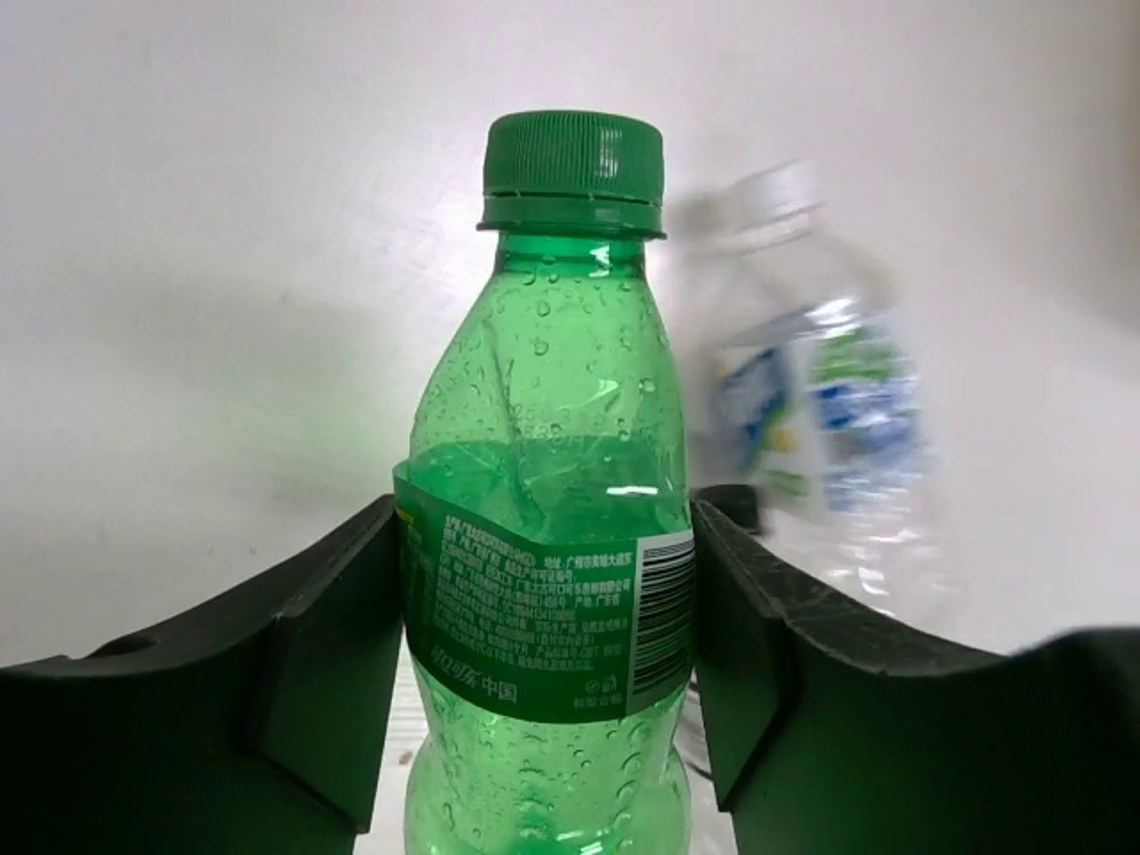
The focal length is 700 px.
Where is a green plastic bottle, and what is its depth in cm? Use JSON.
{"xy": [544, 535], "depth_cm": 10.7}
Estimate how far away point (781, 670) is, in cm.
7.7
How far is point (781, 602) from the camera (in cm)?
8.8
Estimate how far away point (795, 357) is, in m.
0.244
